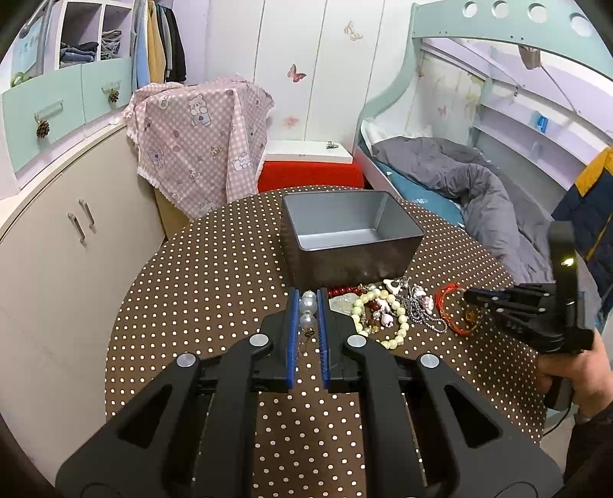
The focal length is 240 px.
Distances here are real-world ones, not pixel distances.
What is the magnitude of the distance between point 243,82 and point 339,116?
2.486 ft

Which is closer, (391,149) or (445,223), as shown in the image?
(445,223)

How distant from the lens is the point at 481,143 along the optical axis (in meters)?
1.605

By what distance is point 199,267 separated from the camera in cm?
25.2

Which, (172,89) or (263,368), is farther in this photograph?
(172,89)

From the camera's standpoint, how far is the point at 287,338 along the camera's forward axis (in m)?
0.082

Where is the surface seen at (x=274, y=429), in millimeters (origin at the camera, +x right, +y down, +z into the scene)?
(-25, 147, 134)

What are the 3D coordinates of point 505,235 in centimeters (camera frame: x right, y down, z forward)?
(69.7, -0.3, 61.7)

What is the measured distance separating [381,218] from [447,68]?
189.8 centimetres

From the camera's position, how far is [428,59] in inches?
48.45

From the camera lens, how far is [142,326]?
0.592ft

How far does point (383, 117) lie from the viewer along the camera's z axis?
1530mm

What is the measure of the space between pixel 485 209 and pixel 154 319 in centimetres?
105.8

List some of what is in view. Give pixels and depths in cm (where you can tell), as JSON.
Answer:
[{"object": "pink checked cloth", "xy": [199, 141], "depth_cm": 81.5}, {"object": "pearl earring", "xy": [308, 310], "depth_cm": 11.7}, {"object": "brown polka-dot cloth", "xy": [214, 268], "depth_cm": 25.4}, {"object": "grey duvet", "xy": [471, 184], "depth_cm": 94.3}, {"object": "cream bead bracelet", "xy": [383, 318]}, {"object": "red box", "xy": [310, 174], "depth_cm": 141.0}]

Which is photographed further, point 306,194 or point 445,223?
point 445,223

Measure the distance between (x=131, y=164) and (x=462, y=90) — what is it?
7.589ft

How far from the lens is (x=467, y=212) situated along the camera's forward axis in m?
0.930

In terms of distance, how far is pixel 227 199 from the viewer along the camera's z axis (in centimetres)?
91.4
